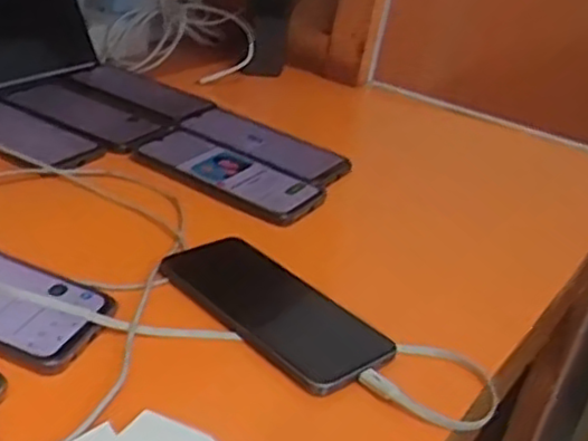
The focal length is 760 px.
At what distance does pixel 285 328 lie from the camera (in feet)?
1.691

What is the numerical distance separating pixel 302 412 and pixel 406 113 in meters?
0.601

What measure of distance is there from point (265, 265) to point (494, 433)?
634 mm

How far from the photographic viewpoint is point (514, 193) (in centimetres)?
99.9

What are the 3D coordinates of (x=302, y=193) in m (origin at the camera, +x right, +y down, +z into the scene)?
(0.006, -0.023, 0.648)

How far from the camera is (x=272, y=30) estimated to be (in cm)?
91.2

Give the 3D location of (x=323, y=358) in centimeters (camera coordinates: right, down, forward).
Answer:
(1.8, 9.0, 49.9)

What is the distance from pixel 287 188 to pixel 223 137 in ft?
0.337

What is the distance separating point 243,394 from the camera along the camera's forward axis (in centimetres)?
46.0

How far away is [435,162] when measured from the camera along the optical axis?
103.0 centimetres

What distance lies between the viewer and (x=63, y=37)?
842 millimetres

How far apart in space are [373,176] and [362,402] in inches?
26.49

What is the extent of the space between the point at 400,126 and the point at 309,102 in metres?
0.124

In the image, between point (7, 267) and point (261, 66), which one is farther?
point (261, 66)

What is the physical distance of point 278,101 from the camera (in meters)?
1.010

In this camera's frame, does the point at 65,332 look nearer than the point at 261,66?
Yes

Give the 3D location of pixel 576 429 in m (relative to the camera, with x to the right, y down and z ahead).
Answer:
(0.395, 0.297, 1.134)

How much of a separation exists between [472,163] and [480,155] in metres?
0.021

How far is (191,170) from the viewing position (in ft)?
2.154

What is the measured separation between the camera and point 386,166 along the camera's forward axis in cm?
107.9
